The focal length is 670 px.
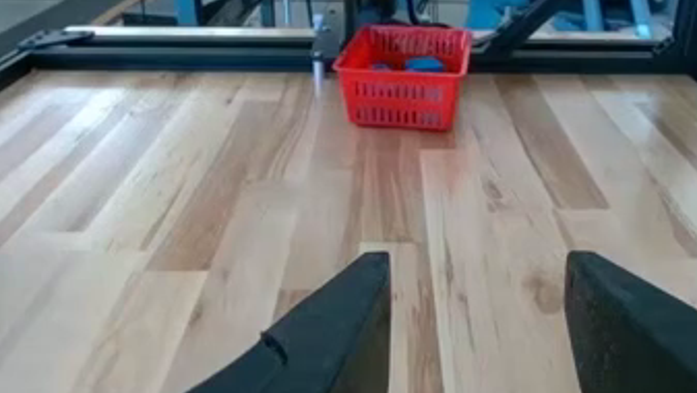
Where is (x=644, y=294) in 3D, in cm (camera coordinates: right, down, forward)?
(3.8, 1.3, 8.4)

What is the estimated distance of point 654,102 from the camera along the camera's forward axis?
0.64m

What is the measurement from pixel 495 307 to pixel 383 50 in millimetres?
394

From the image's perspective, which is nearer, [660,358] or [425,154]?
[660,358]

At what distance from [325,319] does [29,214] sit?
453mm

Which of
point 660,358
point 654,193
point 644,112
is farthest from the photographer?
point 644,112

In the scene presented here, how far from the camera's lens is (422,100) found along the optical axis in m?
0.57

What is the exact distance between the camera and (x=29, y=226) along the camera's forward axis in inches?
18.40

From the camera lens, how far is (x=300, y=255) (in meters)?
0.42

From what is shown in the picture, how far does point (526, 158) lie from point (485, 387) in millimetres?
265

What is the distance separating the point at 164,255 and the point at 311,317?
0.37 m

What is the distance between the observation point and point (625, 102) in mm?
645

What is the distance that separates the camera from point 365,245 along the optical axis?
432mm

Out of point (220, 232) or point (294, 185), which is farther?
point (294, 185)

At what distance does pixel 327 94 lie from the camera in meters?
0.68

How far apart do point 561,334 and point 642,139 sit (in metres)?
0.29

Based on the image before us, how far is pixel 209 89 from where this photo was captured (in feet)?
2.30

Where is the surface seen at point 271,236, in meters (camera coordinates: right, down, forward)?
(-0.048, 0.026, 0.447)

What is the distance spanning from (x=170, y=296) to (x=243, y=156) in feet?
0.62

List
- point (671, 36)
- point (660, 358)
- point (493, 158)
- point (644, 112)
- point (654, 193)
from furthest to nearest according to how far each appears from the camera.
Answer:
point (671, 36), point (644, 112), point (493, 158), point (654, 193), point (660, 358)

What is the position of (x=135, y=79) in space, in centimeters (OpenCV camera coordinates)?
(-22.2, -12.4, 73.2)

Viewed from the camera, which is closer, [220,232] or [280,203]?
[220,232]

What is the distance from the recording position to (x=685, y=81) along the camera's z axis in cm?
69.9
